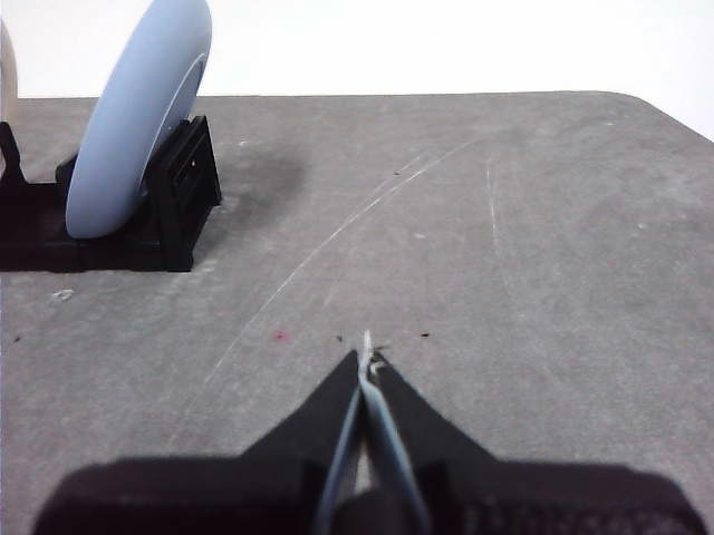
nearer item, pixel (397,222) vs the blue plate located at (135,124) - the blue plate located at (135,124)
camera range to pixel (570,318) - 33 cm
